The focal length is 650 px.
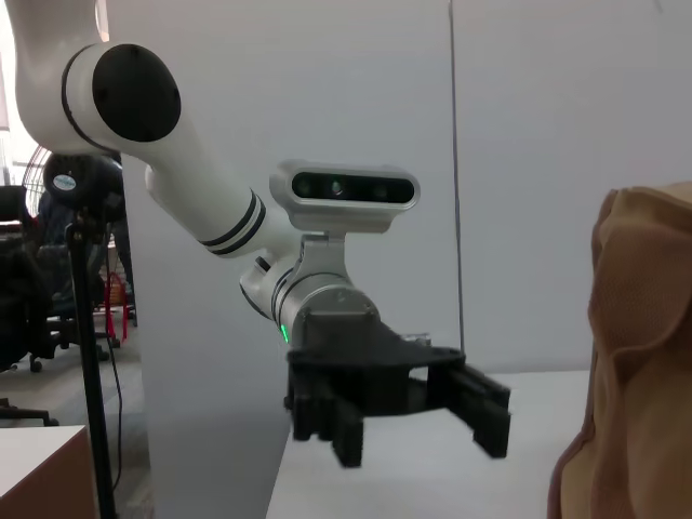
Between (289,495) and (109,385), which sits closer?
(289,495)

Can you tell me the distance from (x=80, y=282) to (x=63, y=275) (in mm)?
1421

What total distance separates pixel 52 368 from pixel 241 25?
106.12 inches

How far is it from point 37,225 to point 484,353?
2.42 m

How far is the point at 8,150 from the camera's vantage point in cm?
412.6

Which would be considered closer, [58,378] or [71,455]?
[71,455]

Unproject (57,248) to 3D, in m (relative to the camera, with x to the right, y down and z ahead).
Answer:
(-1.216, -0.053, 2.718)

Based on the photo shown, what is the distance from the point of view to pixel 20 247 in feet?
8.31

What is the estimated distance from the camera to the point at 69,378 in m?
2.86

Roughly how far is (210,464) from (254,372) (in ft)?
0.43

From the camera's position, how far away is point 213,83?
781 mm

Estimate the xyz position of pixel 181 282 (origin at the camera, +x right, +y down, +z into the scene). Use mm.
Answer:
(-211, 26, 802)

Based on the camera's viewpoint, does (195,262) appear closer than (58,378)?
Yes

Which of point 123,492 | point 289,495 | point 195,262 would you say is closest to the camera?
point 289,495

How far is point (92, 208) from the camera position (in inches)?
53.85

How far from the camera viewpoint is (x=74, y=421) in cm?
236.0

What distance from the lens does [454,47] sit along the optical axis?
760mm

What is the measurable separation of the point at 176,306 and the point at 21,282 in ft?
6.64

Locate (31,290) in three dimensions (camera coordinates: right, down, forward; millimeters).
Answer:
(-1237, 113, 2545)

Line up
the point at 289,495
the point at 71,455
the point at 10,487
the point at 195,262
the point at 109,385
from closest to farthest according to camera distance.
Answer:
the point at 289,495 < the point at 10,487 < the point at 71,455 < the point at 195,262 < the point at 109,385

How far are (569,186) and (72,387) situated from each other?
2.50 meters

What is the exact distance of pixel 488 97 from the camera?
76.4cm

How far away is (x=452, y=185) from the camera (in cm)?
77.7
